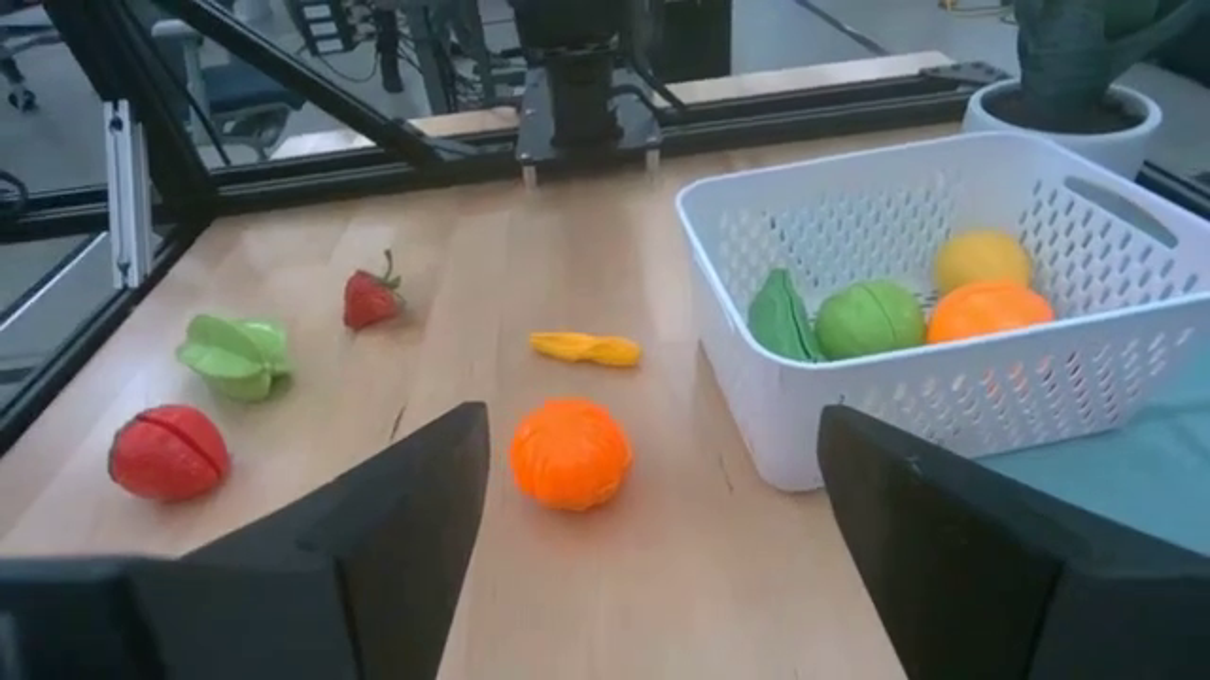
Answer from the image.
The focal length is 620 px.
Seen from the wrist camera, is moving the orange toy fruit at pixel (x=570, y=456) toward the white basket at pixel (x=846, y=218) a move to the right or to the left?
right
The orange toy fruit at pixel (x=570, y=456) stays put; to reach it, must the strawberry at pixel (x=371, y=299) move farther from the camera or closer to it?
closer
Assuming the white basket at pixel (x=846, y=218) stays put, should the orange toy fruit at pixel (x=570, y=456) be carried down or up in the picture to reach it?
up
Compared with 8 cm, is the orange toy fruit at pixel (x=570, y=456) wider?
No
